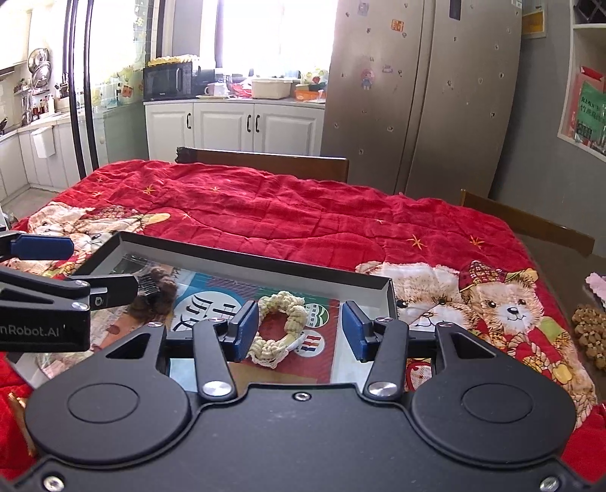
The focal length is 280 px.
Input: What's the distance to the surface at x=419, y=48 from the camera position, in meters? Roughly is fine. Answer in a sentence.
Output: In this image, the depth of the surface at x=419, y=48 is roughly 0.94 m.
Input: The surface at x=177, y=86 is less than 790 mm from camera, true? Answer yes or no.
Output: no
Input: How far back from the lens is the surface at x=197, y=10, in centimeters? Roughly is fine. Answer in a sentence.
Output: From where the picture was taken, the surface at x=197, y=10 is about 155 cm away.
